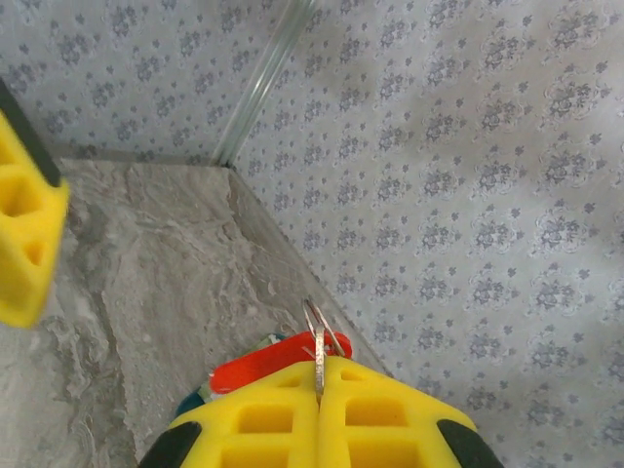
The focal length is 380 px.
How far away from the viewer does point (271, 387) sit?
3.00 inches

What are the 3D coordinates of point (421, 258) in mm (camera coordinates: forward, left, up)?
(640, -182, -41)

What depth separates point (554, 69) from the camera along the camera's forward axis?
50.6cm

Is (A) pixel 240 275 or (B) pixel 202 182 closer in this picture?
(A) pixel 240 275

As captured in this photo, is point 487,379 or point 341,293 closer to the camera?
point 487,379

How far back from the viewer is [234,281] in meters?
0.63

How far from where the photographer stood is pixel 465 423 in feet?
0.20

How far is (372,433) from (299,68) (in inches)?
31.58

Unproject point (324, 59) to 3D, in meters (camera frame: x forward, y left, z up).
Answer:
(0.734, -0.021, 0.338)

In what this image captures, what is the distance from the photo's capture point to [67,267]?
48.8 centimetres

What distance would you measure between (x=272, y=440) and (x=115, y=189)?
2.192 feet

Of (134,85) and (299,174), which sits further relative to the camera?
(299,174)

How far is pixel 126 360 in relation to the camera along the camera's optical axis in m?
0.45

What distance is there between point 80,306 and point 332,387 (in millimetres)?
485

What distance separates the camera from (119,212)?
60.4cm

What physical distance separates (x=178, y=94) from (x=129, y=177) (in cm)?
19.4

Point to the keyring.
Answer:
(321, 339)

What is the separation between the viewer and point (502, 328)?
56.9 cm
